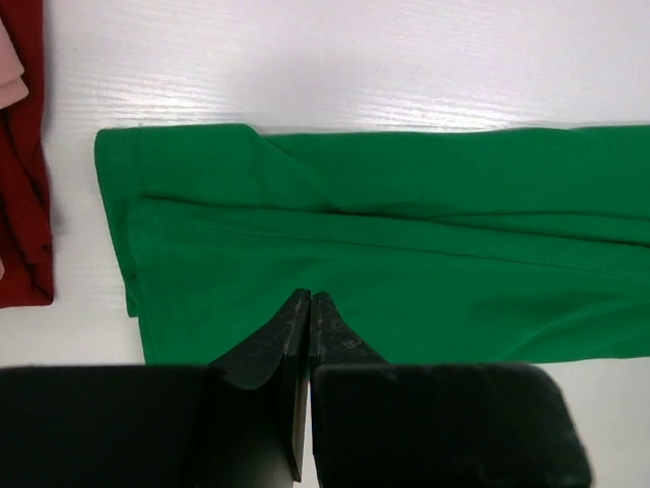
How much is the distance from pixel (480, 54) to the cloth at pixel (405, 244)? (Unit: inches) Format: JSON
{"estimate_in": 4.6}
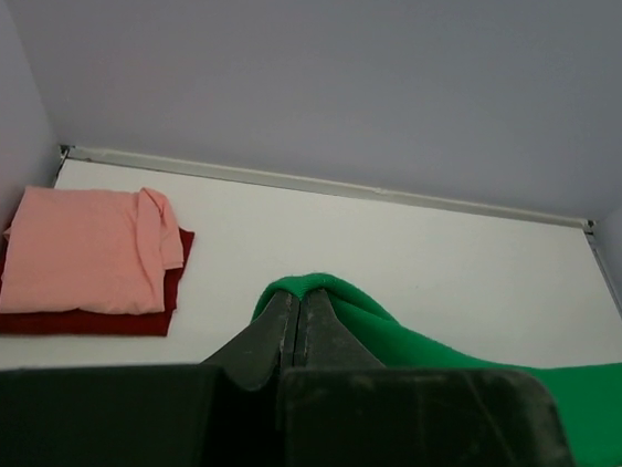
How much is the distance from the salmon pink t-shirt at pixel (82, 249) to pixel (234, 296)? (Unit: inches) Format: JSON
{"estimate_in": 9.1}
